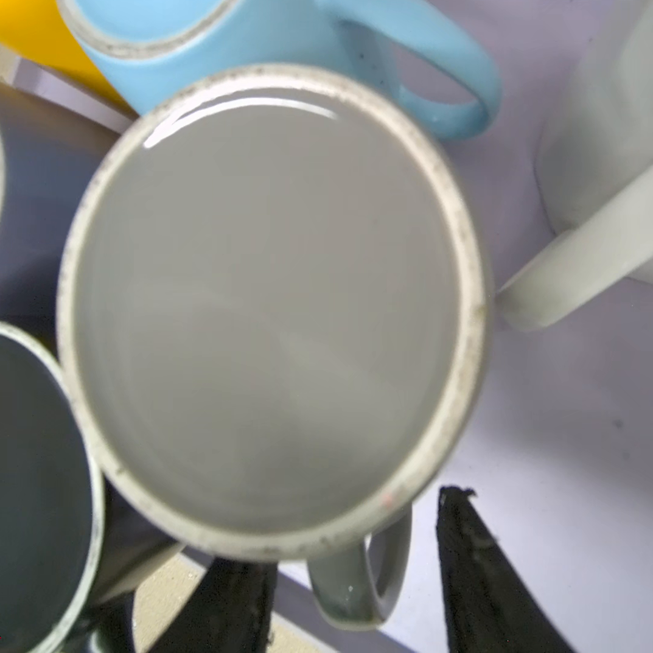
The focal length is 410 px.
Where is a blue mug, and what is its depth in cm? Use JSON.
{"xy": [182, 2], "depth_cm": 8.5}
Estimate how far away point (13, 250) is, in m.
0.119
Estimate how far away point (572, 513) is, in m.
0.154
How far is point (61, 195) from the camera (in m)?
0.129
